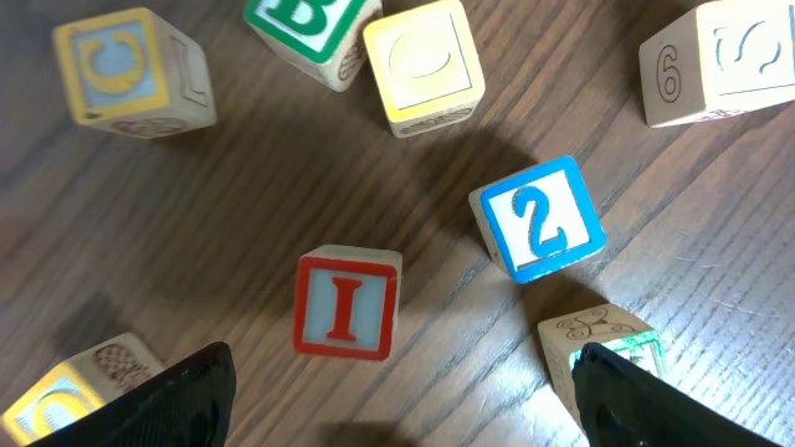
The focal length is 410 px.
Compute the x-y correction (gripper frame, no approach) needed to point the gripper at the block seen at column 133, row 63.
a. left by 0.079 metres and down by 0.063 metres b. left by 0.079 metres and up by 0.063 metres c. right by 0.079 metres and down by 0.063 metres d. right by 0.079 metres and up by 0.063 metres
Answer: b
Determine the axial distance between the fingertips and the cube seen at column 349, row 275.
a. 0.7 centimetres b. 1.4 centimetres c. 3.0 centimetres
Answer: c
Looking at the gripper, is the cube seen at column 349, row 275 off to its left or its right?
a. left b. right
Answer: a
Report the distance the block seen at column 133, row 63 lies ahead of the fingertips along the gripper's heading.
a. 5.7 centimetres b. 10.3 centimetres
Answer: a
